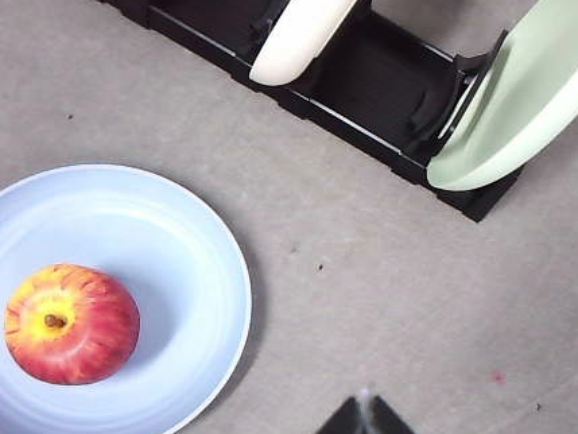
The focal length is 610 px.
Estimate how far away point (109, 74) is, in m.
0.474
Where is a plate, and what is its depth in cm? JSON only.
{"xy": [120, 221], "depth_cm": 44.3}
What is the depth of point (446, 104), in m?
0.492
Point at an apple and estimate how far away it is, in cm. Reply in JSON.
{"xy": [73, 320], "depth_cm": 35.4}
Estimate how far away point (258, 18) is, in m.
0.512
